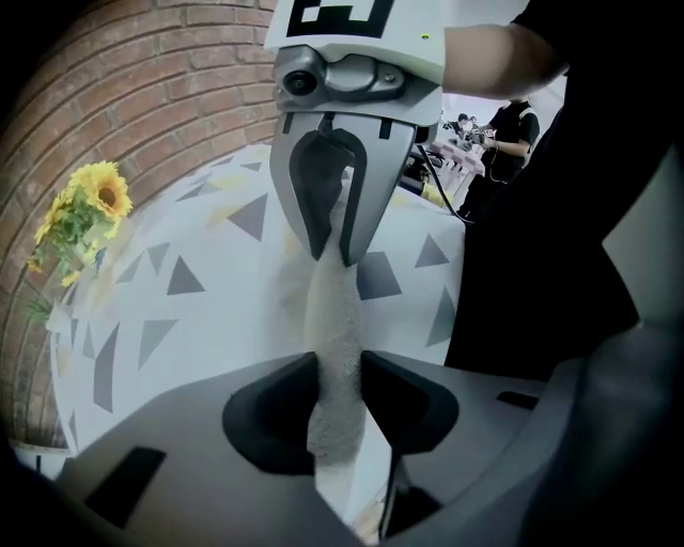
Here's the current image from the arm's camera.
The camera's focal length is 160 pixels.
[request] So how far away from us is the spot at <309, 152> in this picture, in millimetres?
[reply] 99 millimetres.
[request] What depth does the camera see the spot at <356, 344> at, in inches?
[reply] 4.0 inches.
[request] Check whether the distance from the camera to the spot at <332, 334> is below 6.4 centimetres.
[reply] No.
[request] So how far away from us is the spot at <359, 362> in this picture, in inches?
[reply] 3.8 inches.
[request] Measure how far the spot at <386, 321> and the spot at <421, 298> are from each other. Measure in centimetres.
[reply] 5.2 centimetres.
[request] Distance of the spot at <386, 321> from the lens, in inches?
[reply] 5.9 inches.
